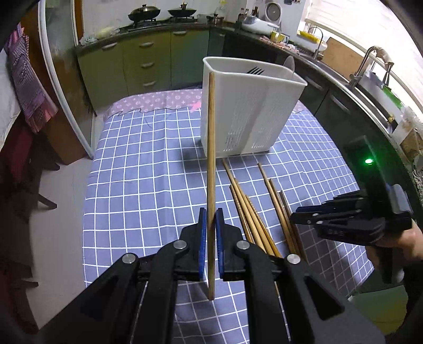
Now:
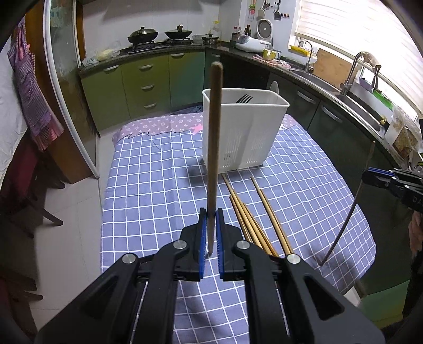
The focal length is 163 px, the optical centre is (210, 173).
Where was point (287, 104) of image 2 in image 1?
[304, 83]
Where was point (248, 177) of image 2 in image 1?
[253, 165]
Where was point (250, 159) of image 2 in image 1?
[256, 143]
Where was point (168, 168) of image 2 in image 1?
[159, 150]
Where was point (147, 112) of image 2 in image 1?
[146, 90]
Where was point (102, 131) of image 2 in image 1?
[99, 110]
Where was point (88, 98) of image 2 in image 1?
[85, 77]
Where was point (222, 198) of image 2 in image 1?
[221, 188]
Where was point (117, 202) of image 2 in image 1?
[100, 190]
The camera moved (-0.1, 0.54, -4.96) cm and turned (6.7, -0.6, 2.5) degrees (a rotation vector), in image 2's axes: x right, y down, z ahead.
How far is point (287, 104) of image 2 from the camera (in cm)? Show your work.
In image 1: (304, 83)
Lens distortion: too large to triangulate
Depth: about 24.2 cm
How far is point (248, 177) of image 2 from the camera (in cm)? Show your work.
In image 1: (253, 165)
Lens distortion: small
Corrected for the turn = (253, 165) rotated by (-6.7, 0.6, -2.5) degrees = (255, 182)
Parallax in x = 255 - 248 = 7 px, too small to triangulate
Depth: about 33.6 cm
